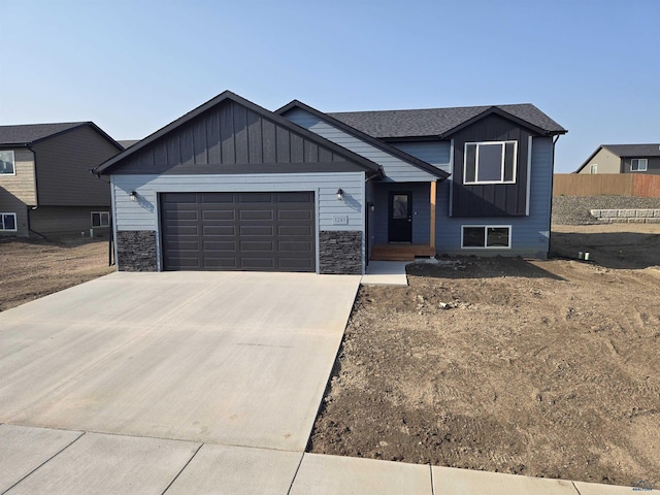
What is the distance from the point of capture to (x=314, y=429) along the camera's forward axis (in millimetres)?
3775

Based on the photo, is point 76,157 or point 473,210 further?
point 76,157

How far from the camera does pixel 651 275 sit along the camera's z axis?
37.7 ft

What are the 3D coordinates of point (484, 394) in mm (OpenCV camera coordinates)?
(1655, 1577, 4422)

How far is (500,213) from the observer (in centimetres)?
1412

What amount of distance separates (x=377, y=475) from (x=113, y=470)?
2.04 m

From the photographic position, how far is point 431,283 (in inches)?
388

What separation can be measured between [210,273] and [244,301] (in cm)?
313

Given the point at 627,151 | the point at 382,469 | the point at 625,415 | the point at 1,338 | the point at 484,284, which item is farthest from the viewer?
the point at 627,151

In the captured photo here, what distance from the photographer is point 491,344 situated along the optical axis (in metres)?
5.84

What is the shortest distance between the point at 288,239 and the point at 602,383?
7.80 meters

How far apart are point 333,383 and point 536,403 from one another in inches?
84.2

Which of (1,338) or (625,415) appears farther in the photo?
(1,338)

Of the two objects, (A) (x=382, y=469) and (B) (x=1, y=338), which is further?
(B) (x=1, y=338)

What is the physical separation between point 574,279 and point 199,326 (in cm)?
938

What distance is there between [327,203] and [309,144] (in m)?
1.57

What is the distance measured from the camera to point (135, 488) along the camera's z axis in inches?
118

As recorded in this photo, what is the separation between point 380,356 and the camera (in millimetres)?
5461

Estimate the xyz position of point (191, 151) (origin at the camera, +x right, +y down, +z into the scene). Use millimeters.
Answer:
(-3695, -2569, 10977)

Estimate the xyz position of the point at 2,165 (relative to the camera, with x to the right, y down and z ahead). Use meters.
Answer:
(-15.94, -3.99, 20.06)

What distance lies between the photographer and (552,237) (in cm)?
2064

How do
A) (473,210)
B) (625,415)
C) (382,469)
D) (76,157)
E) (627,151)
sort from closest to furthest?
1. (382,469)
2. (625,415)
3. (473,210)
4. (76,157)
5. (627,151)

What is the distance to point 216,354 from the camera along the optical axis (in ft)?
18.3
